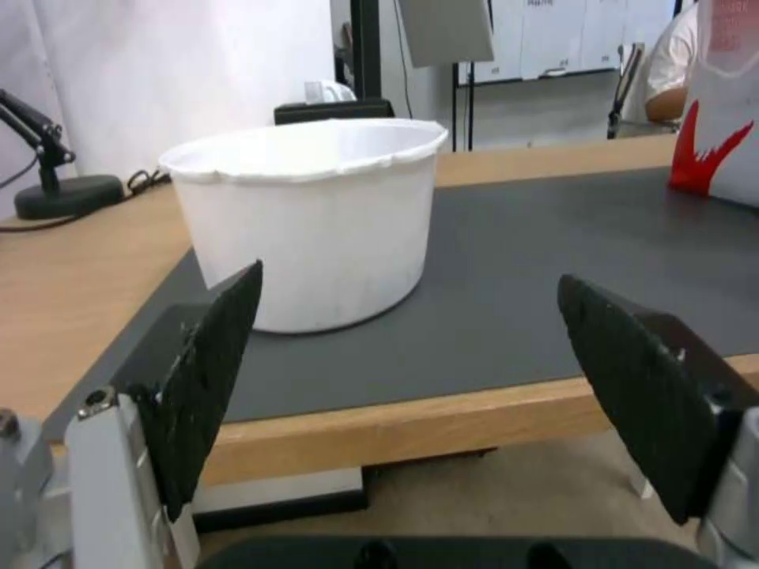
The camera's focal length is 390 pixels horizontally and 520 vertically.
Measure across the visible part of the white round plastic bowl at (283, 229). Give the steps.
Real span ≈ 18.4 cm
Opposite edges: (192, 241), (430, 212)
Apparent span = √((430 − 192)² + (241 − 212)²) = 240 px
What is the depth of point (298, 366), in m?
0.27
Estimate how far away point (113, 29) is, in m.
0.74
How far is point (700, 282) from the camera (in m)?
0.32
